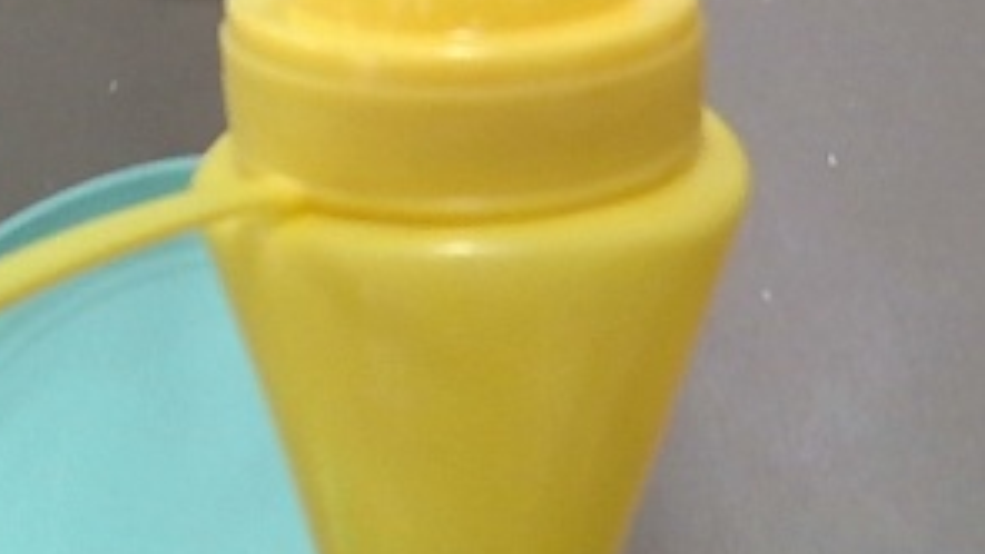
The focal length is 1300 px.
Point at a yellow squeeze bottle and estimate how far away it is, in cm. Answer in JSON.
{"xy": [462, 68], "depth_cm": 9.1}
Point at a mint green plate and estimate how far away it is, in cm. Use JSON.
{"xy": [38, 535], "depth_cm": 32.5}
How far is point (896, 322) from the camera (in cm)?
33.7
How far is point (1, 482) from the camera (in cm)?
33.3
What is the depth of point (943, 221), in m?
0.352
